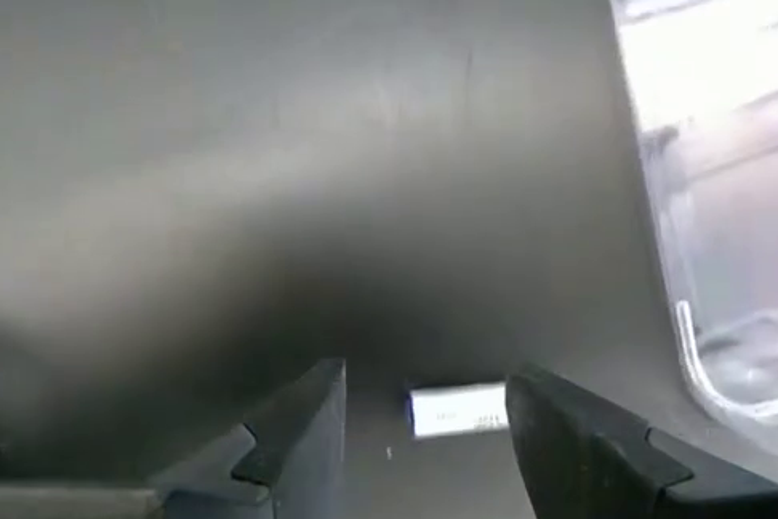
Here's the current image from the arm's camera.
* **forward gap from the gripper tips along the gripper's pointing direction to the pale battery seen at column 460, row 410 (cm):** 2.5
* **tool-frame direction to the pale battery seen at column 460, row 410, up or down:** down
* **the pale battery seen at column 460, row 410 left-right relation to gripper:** right
